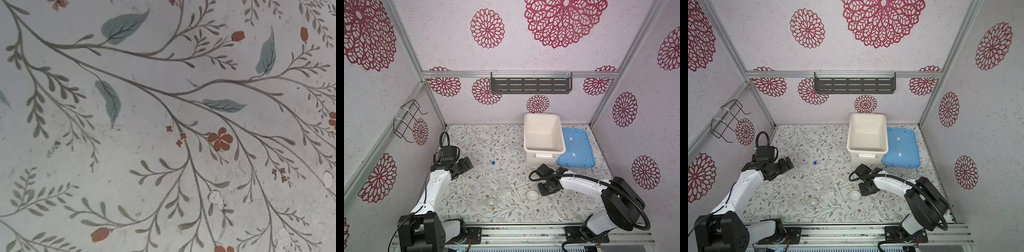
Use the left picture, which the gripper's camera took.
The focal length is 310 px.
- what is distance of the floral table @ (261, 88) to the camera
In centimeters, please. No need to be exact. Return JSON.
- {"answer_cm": 21}
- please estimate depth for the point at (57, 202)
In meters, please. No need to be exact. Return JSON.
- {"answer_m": 0.20}
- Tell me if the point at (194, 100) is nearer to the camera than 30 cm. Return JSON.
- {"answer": true}
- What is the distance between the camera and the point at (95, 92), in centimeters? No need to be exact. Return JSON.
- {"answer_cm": 21}
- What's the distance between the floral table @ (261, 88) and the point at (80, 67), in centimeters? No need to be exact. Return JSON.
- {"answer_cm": 12}
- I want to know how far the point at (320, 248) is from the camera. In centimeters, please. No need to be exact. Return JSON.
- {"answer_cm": 20}
